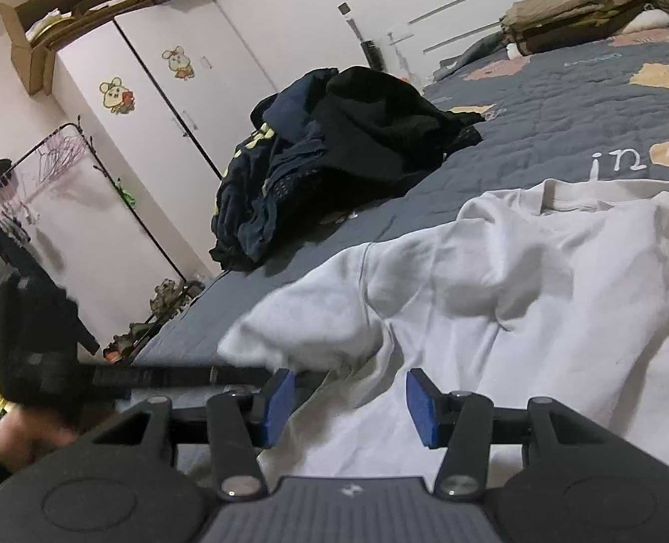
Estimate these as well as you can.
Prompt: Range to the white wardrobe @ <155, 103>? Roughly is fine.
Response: 181 centimeters

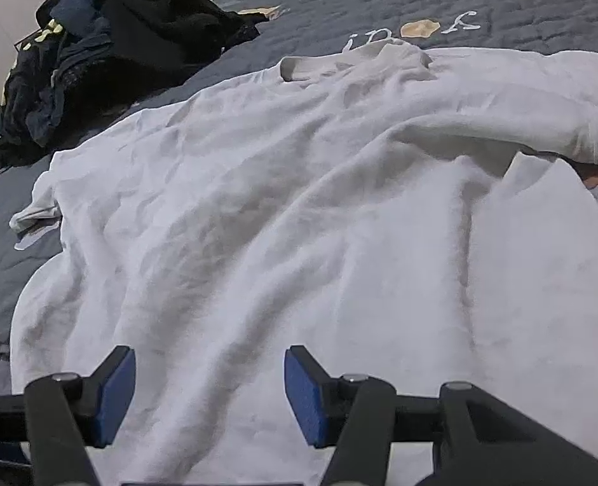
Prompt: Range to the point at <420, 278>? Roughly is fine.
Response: 26 centimeters

